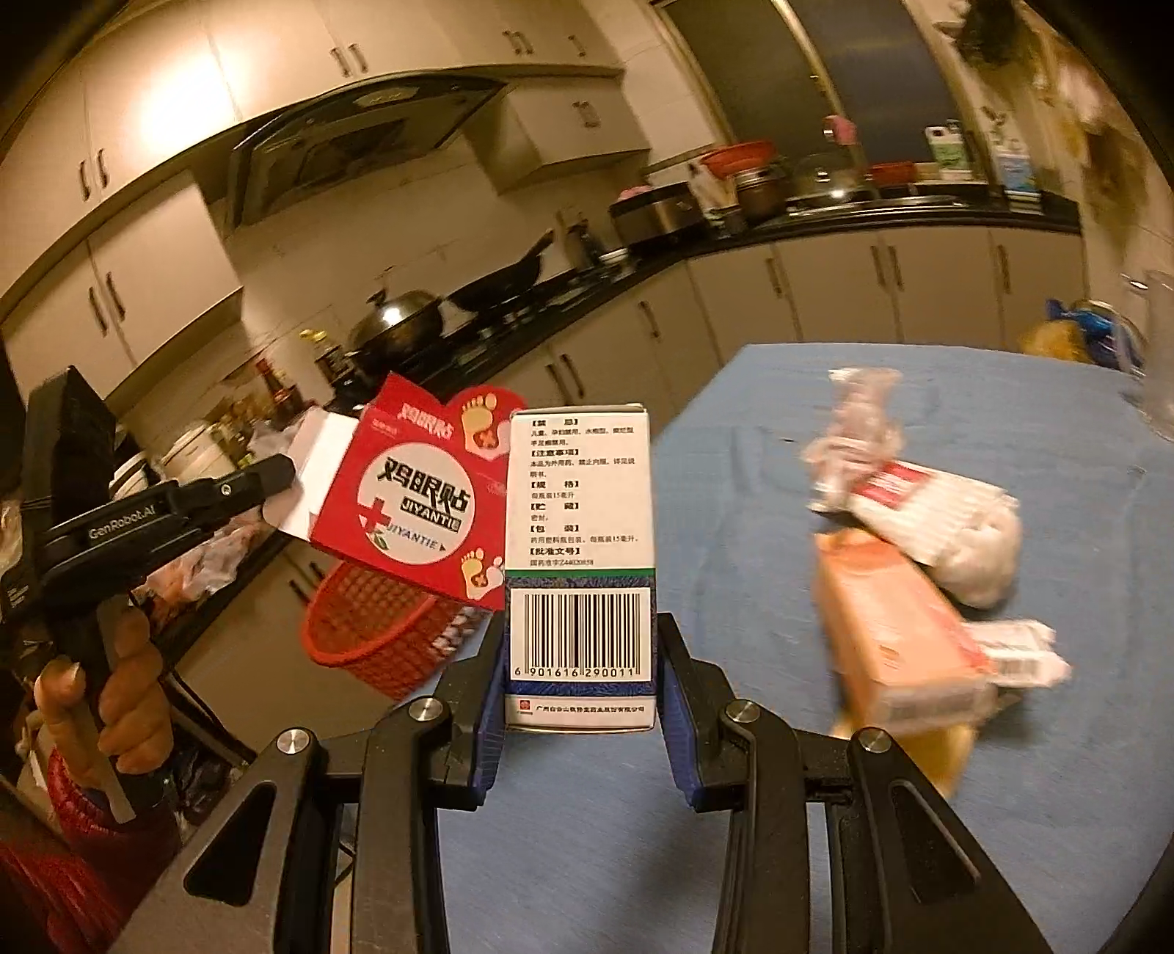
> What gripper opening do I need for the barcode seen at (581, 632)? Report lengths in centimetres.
2.0
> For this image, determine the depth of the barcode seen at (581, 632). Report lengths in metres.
0.093
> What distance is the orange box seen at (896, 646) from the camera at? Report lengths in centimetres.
11.4
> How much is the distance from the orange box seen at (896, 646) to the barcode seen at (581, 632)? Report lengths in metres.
0.106
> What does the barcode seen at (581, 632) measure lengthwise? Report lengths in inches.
1.2
